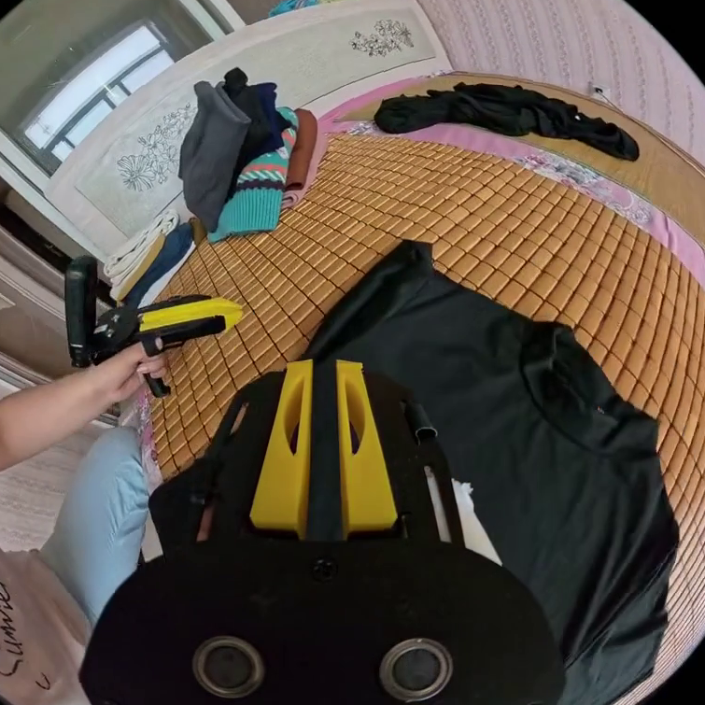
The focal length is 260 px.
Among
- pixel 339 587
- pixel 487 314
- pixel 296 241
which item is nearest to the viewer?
pixel 339 587

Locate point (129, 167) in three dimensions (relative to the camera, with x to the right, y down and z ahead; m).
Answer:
(-0.718, -0.636, 0.536)

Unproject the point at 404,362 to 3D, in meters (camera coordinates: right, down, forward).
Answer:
(0.054, 0.010, 0.269)

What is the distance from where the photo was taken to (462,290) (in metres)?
0.29

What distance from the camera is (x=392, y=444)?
3.04 inches

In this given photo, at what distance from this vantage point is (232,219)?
48.7 centimetres

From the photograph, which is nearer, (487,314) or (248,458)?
(248,458)

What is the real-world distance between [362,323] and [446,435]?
0.15 meters

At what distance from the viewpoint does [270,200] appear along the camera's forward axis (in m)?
0.47

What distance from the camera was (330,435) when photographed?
260 millimetres

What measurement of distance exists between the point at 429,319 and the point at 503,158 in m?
0.43

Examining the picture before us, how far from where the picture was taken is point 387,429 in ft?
0.27

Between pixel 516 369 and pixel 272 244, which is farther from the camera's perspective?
pixel 272 244

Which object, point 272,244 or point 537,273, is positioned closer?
point 537,273

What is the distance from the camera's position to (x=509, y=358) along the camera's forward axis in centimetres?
23.9

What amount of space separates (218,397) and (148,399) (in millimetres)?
218

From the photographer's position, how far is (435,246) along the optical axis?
33.6 centimetres

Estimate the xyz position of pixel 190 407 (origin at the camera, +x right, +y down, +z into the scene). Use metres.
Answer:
(-0.248, 0.084, 0.348)

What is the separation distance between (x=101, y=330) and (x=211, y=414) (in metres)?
0.19

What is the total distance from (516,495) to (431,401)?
12.0 cm

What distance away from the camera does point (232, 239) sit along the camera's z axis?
0.55 meters

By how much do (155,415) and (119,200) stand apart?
2.614 feet

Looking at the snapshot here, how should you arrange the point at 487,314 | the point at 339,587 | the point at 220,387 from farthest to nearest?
the point at 220,387
the point at 487,314
the point at 339,587
